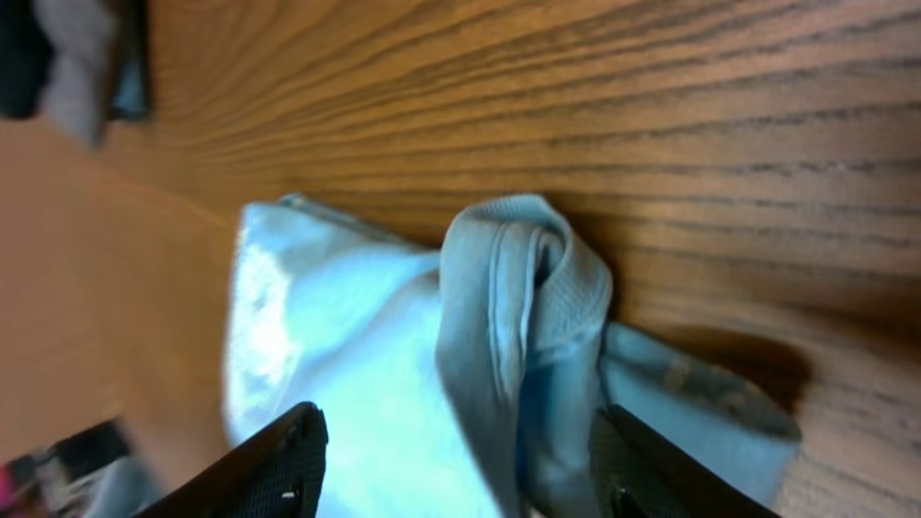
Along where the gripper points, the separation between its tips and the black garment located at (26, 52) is 27.5 cm.
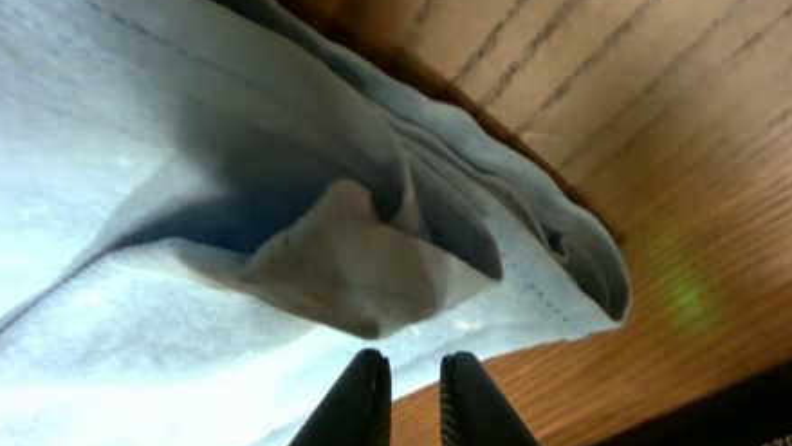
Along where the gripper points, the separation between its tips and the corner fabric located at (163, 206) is 2.8 cm.
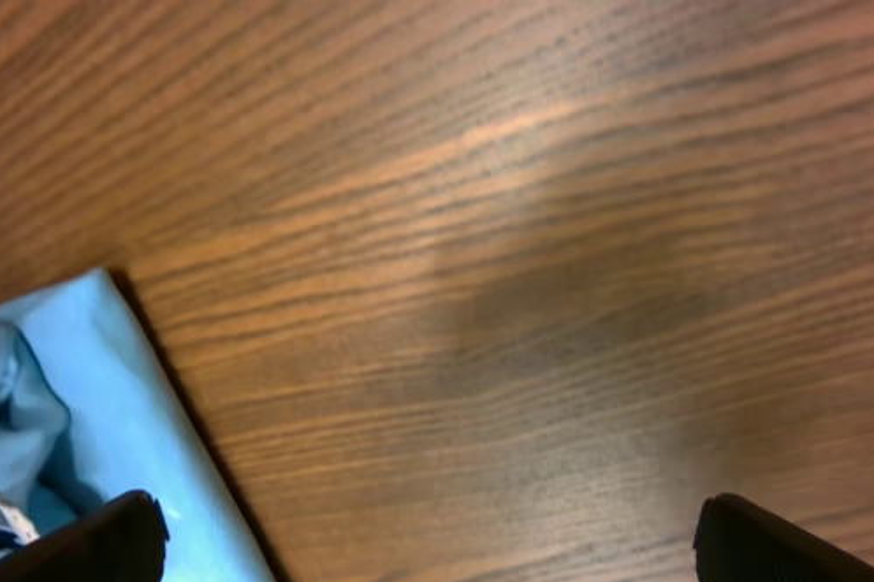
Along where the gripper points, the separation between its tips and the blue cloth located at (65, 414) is 12.7 cm.
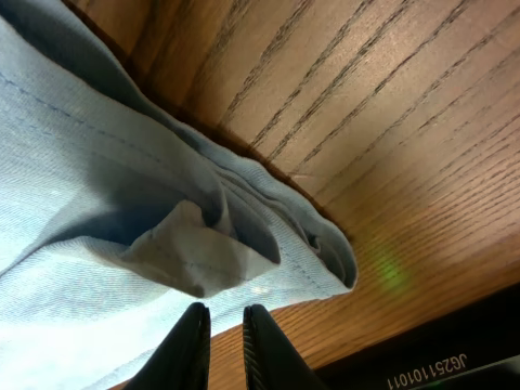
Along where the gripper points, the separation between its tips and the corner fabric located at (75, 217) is 2.8 cm.
